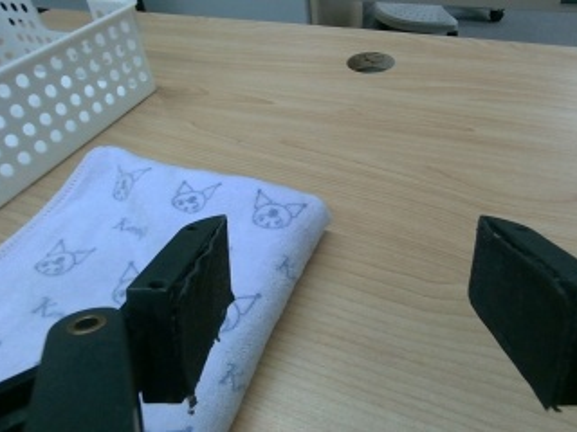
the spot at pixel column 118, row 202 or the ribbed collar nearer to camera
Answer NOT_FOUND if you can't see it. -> NOT_FOUND
Depth reading at the spot at pixel column 197, row 407? In meters, please. Roughly is fine. Just the number. -> 0.15
Where in the image can you see the basket? Answer NOT_FOUND if you can't see it. -> column 27, row 99
Determine whether the spot at pixel column 505, row 58 is positioned farther from the camera than the spot at pixel column 372, row 157. Yes or no? -> yes
